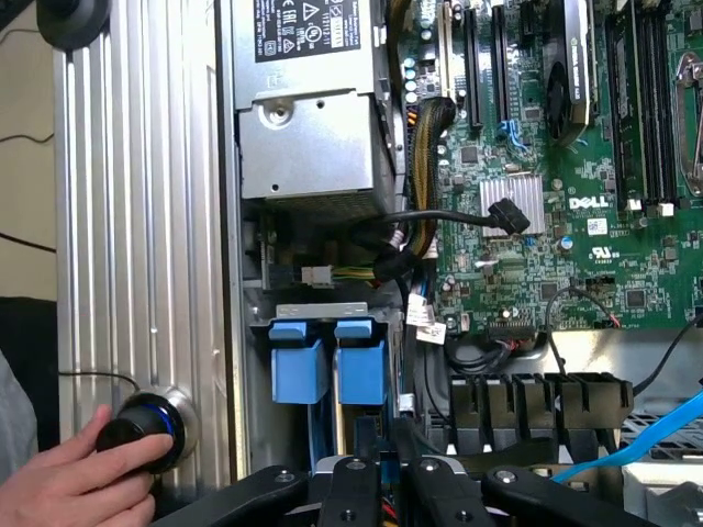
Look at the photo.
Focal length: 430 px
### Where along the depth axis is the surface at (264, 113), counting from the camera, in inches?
8.1 in

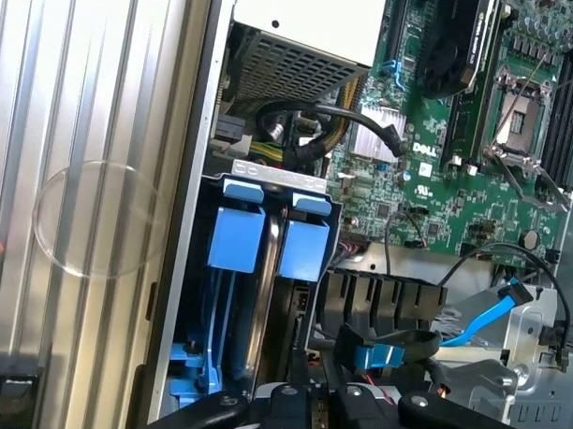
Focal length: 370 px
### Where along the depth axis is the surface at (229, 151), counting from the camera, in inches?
8.4 in

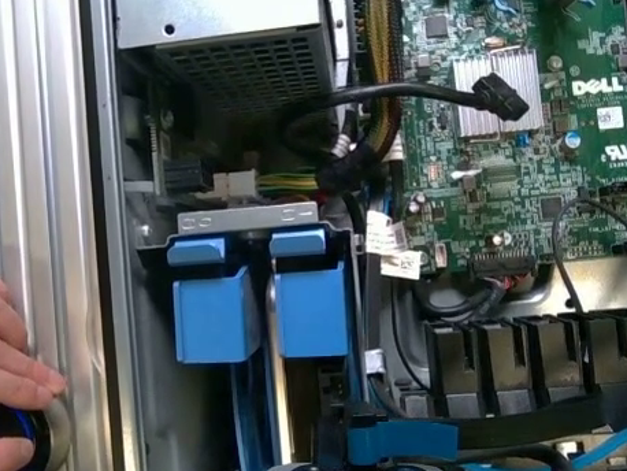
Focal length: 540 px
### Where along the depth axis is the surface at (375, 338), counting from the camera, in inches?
8.9 in

